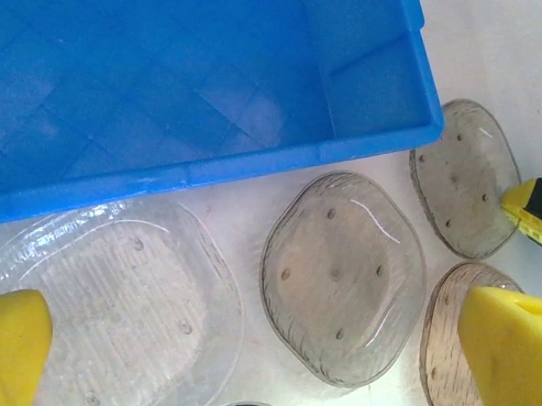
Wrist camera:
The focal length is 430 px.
Prompt: How far apart are the fingertips and the blue plastic bin at (x=106, y=43)? Use a full sentence.
Response: Measured at the fingertips, my distance to the blue plastic bin at (x=106, y=43) is 9.3 inches.

